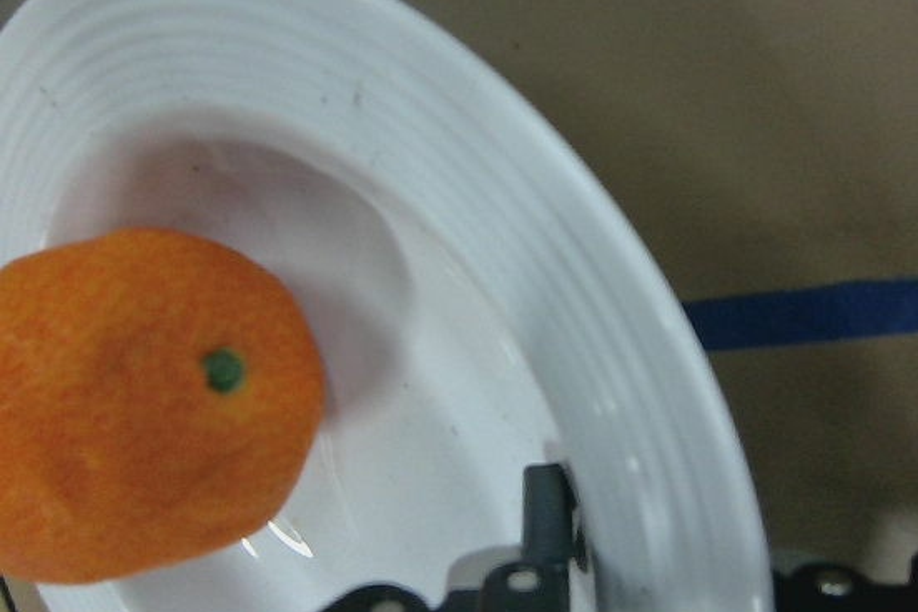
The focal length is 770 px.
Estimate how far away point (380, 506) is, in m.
0.18
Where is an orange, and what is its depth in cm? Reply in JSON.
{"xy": [160, 365], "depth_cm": 13.7}
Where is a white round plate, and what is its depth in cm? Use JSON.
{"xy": [220, 87], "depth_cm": 13.3}
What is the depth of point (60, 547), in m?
0.13
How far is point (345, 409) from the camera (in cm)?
17.5
